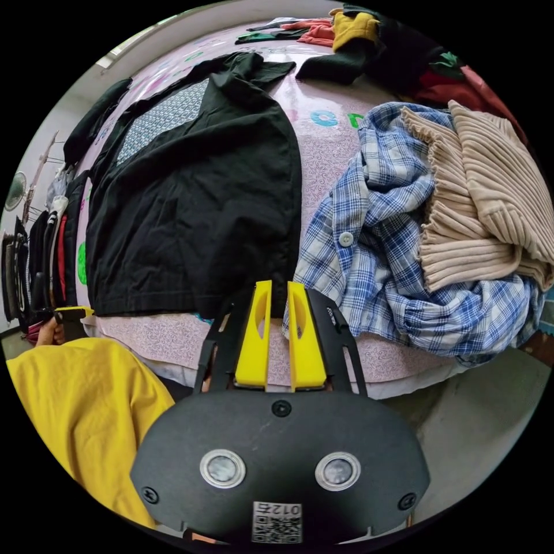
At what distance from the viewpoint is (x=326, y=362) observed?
6.4 cm

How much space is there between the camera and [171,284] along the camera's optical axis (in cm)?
20.3

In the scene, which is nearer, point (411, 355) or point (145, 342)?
point (411, 355)

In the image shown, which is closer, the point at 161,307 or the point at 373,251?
the point at 373,251

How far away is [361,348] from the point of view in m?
0.181

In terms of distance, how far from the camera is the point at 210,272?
0.621ft

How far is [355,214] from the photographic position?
13.1 cm

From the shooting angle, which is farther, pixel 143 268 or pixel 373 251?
pixel 143 268

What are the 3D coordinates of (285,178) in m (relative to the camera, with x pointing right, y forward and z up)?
(0.010, 0.177, 0.129)

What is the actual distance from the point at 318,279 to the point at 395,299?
3.52 inches

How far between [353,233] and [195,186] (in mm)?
218

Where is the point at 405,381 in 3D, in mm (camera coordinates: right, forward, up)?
(203, 178, -158)

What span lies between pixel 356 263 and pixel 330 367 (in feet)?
0.387

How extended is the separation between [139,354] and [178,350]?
0.339 feet

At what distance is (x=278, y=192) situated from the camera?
0.180 metres

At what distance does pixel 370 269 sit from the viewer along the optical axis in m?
0.147

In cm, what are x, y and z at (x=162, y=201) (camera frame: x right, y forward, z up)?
(-18.4, 19.9, 12.7)

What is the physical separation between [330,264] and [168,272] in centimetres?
21.7

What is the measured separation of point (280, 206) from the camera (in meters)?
0.181

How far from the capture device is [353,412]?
0.132 ft

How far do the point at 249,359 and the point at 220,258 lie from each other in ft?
0.488
